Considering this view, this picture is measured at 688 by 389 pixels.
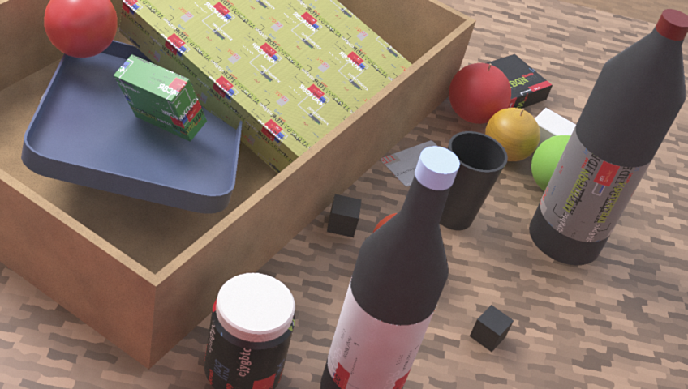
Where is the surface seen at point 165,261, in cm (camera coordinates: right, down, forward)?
(-18.3, 6.9, 97.4)

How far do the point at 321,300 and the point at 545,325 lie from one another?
244mm

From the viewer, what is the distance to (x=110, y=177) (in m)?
0.92

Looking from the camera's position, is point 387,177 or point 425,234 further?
point 387,177

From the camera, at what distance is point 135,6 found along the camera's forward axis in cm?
107.6

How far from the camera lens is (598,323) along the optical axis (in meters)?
1.03

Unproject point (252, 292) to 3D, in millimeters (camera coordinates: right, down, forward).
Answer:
(-80, 87, 835)

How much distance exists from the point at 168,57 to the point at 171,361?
0.37 m

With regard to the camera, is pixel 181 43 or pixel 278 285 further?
pixel 181 43

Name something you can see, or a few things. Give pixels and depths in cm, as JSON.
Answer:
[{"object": "cube", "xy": [491, 328], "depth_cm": 95.9}, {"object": "cup", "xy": [471, 179], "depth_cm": 102.8}]

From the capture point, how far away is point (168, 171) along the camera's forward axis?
38.59 inches

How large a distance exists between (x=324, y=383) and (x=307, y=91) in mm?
358

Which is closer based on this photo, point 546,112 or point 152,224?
point 152,224

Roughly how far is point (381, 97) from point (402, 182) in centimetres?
13.0

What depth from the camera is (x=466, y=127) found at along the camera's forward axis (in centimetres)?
123.8

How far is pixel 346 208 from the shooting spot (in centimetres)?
104.1

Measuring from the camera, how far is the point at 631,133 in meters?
0.95

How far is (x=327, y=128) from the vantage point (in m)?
1.07
